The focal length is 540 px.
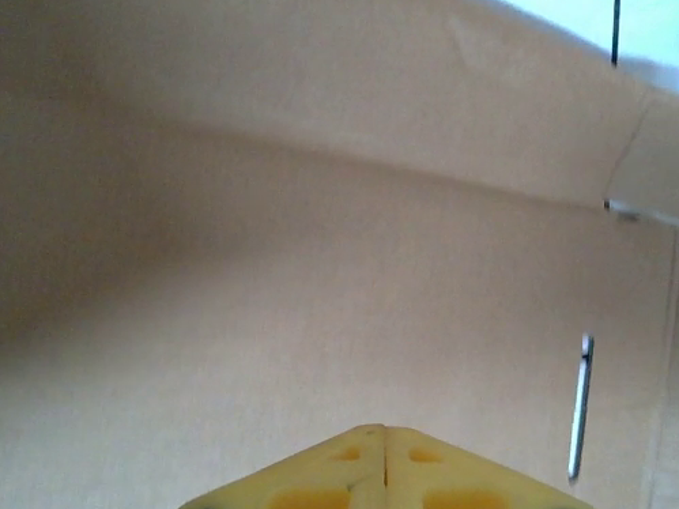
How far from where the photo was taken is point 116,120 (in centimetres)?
11.6

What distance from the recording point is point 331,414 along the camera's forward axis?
14.8cm

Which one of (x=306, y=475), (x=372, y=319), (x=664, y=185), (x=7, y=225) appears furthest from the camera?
(x=664, y=185)

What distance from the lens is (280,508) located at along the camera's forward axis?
2.82 inches

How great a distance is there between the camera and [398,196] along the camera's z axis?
0.509ft

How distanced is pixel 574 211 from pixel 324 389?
0.119m

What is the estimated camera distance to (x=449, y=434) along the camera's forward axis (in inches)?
6.79

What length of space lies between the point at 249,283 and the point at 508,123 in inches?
4.05

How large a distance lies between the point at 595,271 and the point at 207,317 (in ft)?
0.508

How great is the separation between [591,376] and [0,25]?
8.57 inches

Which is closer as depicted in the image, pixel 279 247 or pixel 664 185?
pixel 279 247

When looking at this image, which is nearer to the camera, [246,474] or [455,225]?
[246,474]

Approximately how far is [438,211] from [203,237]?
7.2 cm

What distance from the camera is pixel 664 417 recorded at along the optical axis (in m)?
0.245

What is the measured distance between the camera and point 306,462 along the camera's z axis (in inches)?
3.05

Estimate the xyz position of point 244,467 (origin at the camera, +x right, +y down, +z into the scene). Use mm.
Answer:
(-24, 54, 136)

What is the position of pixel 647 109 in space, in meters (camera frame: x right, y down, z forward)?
(0.130, -0.061, 0.219)

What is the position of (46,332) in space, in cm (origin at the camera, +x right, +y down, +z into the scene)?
(-5.9, 1.6, 11.2)

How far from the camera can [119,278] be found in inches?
4.66

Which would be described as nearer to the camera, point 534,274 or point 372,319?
point 372,319

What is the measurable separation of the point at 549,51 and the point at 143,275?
0.154 meters

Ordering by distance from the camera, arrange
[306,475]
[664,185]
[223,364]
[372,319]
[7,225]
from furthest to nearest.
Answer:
[664,185]
[372,319]
[223,364]
[7,225]
[306,475]

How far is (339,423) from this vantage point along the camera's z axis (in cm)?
15.0
